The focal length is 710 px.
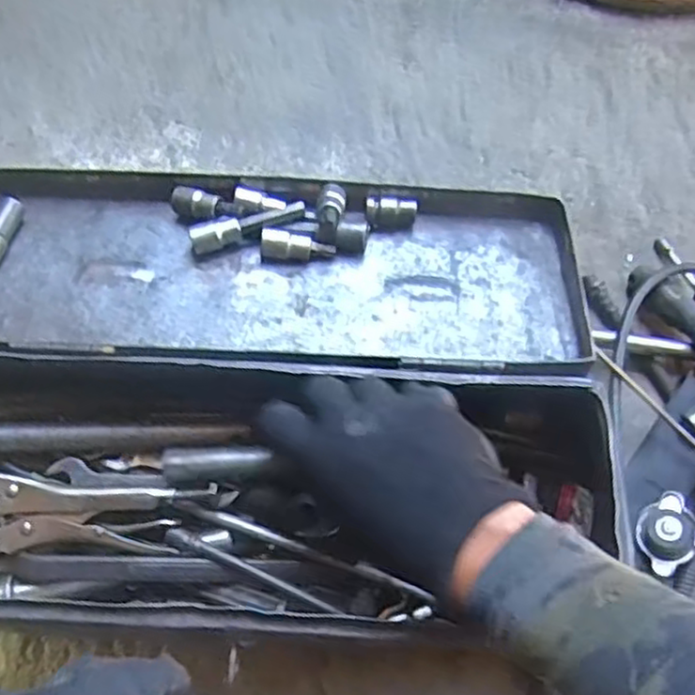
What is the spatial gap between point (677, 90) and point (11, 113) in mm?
678

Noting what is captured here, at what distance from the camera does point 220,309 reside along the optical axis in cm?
50.2

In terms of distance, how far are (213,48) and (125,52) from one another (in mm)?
89

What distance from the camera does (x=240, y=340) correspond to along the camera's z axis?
487mm

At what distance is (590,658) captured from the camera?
0.286 metres

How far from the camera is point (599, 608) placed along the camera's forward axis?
290 millimetres

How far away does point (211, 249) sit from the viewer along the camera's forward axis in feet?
1.711

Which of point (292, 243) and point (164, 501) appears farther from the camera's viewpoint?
point (292, 243)

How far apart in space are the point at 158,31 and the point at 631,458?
619 millimetres

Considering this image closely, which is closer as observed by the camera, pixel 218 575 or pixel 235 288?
pixel 218 575

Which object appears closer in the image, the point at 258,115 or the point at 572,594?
the point at 572,594

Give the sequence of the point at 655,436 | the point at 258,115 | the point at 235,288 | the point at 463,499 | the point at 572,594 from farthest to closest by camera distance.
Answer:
the point at 258,115, the point at 655,436, the point at 235,288, the point at 463,499, the point at 572,594

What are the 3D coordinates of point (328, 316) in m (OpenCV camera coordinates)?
(-0.014, -0.022, 0.504)

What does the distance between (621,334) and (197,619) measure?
1.318 ft

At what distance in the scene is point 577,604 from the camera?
0.964 feet

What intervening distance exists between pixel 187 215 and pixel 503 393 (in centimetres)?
27.1

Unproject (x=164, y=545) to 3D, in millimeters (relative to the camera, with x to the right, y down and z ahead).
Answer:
(-121, 131, 470)

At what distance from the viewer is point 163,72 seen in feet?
2.358

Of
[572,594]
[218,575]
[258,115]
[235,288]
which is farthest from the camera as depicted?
[258,115]

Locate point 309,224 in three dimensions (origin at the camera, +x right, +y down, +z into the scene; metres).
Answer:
(-0.028, -0.091, 0.529)

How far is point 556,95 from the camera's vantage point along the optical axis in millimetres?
730

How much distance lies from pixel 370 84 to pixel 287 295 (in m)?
0.321

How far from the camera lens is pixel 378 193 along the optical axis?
542mm
